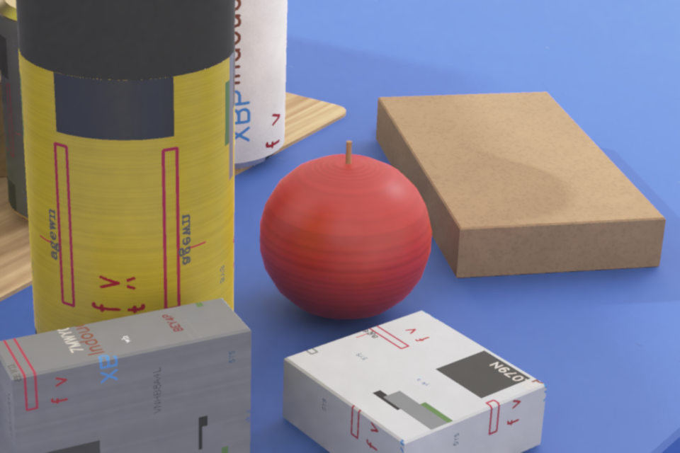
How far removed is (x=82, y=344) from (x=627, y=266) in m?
0.319

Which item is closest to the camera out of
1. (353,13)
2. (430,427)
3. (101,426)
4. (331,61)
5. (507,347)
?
(101,426)

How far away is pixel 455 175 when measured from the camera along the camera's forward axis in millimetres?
745

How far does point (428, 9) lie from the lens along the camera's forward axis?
1.106 m

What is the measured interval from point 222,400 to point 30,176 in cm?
10.6

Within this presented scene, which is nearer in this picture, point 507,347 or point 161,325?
point 161,325

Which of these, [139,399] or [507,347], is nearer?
[139,399]

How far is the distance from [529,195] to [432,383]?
7.63 inches

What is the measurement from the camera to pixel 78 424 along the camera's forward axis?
485 mm

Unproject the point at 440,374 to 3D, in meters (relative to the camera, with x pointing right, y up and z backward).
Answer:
(0.039, -0.056, -0.562)

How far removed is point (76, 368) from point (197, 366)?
43 millimetres

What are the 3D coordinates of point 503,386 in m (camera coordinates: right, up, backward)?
(0.062, -0.061, -0.555)

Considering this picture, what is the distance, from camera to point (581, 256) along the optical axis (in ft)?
2.315

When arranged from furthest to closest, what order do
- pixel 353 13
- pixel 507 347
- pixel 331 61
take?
pixel 353 13 → pixel 331 61 → pixel 507 347

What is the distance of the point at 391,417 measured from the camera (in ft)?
1.747

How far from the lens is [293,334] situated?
2.111ft

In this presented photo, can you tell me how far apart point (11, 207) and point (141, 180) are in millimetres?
253

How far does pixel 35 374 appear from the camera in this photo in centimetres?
47.0

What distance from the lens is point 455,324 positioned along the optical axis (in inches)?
25.86

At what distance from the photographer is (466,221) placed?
694 mm

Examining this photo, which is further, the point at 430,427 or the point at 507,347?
the point at 507,347

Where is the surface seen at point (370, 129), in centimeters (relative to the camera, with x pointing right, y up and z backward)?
(1.8, 5.8, -87.4)

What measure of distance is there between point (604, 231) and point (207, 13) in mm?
279
